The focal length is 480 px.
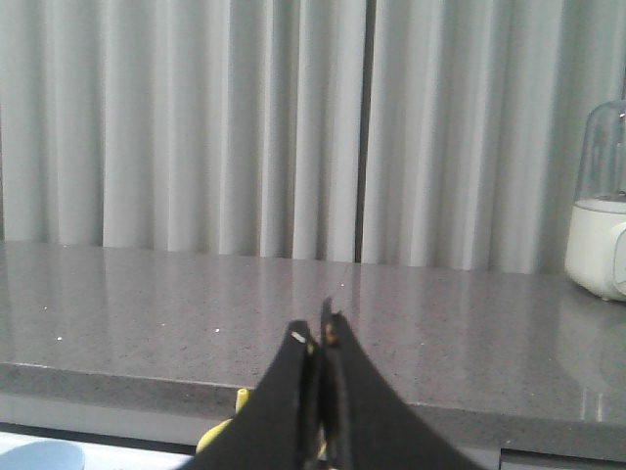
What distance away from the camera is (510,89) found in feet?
3.518

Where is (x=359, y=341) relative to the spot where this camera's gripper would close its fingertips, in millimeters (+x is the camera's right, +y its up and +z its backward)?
(68, -136, -574)

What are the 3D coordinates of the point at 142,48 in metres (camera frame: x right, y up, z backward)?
(-0.416, 0.434, -1.204)

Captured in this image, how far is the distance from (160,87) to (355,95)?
0.488m

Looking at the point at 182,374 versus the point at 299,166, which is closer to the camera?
the point at 182,374

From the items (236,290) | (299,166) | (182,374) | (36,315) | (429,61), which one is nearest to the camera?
(182,374)

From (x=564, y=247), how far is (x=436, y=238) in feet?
0.927

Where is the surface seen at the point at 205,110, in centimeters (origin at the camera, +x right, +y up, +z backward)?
(-25.9, 28.3, -120.2)

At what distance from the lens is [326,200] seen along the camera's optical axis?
1.189 meters

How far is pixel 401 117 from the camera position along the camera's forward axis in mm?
1116

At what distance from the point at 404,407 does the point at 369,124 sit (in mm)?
1064

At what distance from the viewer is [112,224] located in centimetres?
126.5

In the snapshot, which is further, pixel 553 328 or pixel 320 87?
pixel 320 87

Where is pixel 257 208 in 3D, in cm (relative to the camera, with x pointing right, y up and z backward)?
(-13.2, 4.0, -121.8)

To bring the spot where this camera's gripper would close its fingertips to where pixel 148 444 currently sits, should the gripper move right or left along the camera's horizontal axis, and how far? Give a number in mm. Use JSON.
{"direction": "left", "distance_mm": 201}

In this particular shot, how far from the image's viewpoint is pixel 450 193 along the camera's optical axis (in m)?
1.128

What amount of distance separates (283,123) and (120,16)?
46.9 centimetres

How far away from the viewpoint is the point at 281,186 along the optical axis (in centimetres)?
119.3

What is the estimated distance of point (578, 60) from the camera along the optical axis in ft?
3.423

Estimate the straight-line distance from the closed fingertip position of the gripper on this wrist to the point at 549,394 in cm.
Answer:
54.0

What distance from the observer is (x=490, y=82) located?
104.6 cm

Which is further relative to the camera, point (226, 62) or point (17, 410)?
point (226, 62)

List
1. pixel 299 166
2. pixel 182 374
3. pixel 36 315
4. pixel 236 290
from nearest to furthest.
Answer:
pixel 182 374
pixel 36 315
pixel 236 290
pixel 299 166

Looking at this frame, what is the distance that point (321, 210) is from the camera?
119.4 centimetres

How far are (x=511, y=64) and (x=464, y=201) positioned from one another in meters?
0.313

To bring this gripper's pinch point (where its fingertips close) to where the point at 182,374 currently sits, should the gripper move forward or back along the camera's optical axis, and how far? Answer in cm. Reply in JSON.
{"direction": "forward", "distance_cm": 46.0}

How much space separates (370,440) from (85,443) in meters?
0.649
